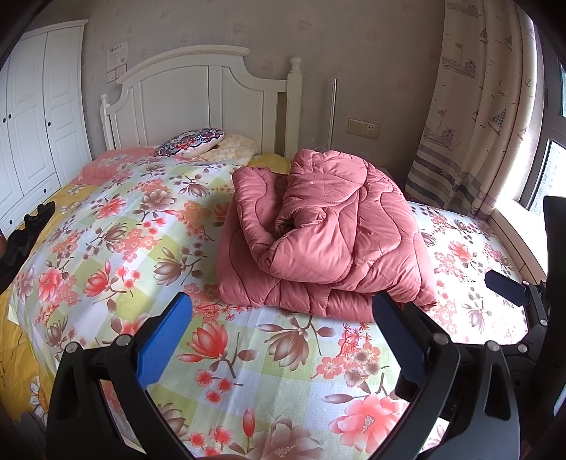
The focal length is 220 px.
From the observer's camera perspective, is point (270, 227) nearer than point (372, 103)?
Yes

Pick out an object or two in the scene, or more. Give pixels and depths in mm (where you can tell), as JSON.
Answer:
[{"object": "floral bed sheet", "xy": [247, 354], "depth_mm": 239}, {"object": "white headboard", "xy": [198, 95], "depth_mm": 1060}, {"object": "dark garment", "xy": [28, 226]}, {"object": "curtain", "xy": [474, 107]}, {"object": "pink quilted comforter", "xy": [318, 234], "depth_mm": 214}]

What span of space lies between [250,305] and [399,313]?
238 millimetres

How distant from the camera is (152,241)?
13.60 inches

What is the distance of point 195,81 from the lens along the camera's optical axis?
100.5 centimetres

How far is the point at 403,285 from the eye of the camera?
0.213 meters

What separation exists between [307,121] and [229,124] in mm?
455

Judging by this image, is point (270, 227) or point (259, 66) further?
point (259, 66)

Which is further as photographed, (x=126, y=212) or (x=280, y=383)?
(x=126, y=212)

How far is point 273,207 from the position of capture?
31.7 centimetres

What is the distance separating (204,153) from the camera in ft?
3.163

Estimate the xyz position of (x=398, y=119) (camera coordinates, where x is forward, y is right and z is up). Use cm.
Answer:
(98.8, 66.0, 65.0)

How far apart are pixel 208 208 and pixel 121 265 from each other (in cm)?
22.5

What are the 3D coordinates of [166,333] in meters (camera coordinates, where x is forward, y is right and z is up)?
(0.079, -0.051, -0.043)

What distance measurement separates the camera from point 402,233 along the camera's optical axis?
0.252 meters

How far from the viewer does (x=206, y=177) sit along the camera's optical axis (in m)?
0.523

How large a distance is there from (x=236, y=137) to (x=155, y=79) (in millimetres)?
763

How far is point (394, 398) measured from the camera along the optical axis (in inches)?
7.30
